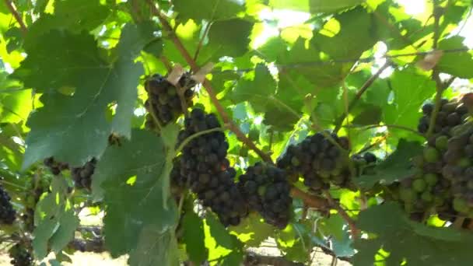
### What is the depth value of the vine stem near column 389, row 126, in centimeters? Return JSON.
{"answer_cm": 100.4}

### Tell me the distance from the camera to pixel column 311, row 73. (in centimeters) Return JSON.
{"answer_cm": 103.9}

### Could you estimate how far the bunch of dark grapes near column 210, row 168 is from the camera, in centimeters? Return JSON.
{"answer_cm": 100.3}

### Distance of pixel column 117, row 159 from the lens, in centimeters? Return JSON.
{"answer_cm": 102.6}

### Work out how far the shaded leaf near column 393, row 166 is from the camera's viewpoint. (in centimeters) Return JSON.
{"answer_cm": 96.4}

### How far do you reckon pixel column 388, row 96 is from the shaded leaf near column 393, row 166, in centimeters? Return JSON.
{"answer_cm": 20.1}

### What distance separates the vine stem near column 389, row 126 from the green grape leaf near column 85, row 95, in centimeters? Return JSON.
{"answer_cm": 39.4}

### Work out how far the grape cluster near column 440, row 166 is from the camera's viewpoint. (in centimeters) Return JSON.
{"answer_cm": 88.3}

